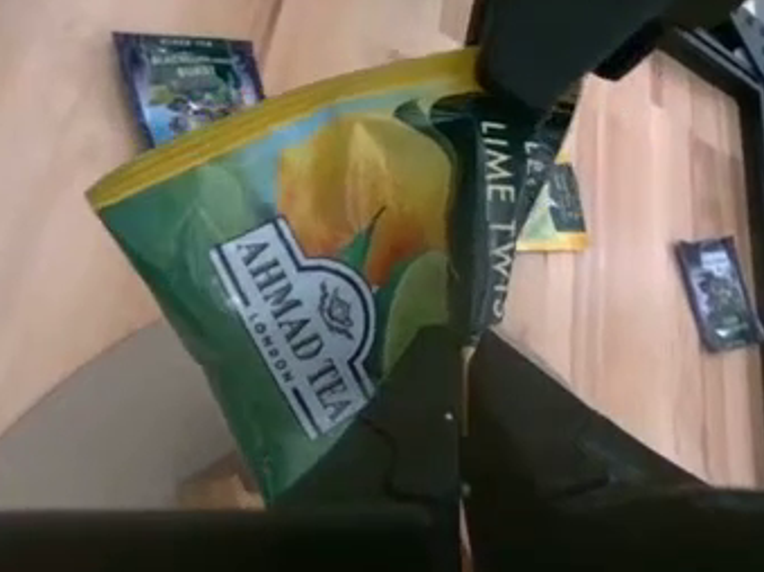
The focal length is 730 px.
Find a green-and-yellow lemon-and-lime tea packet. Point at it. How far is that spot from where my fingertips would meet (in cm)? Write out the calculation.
Where the fingertips would meet: pixel (455, 359), depth: about 10.9 cm
Green-and-yellow lemon-and-lime tea packet: pixel (312, 226), depth: about 11.0 cm
Forward = object depth - fingertip depth = 11.0 - 10.9 = 0.1 cm
Right of the fingertips: about -2.1 cm
Down from the fingertips: about -2.0 cm
Distance = sqrt(forward^2 + right^2 + down^2) = sqrt(0.1^2 + (-2.1)^2 + (-2.0)^2) = 2.9 cm
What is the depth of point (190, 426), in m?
0.275
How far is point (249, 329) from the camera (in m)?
0.109
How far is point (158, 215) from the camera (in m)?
0.108
